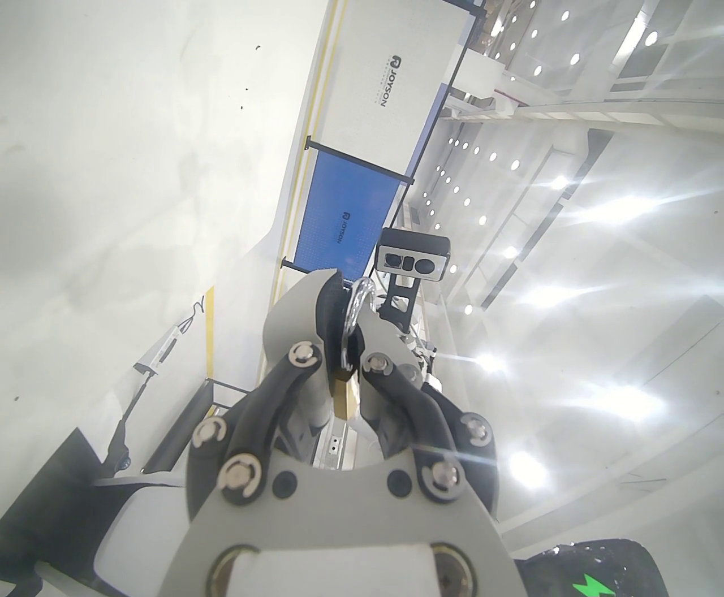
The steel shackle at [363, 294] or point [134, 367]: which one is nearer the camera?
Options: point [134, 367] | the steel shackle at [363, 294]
the steel shackle at [363, 294]
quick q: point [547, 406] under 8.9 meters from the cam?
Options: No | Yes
Yes
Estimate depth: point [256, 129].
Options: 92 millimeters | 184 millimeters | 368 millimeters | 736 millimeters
368 millimeters
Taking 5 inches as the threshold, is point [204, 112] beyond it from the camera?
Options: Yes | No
Yes
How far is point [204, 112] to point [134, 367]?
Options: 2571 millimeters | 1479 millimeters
1479 millimeters
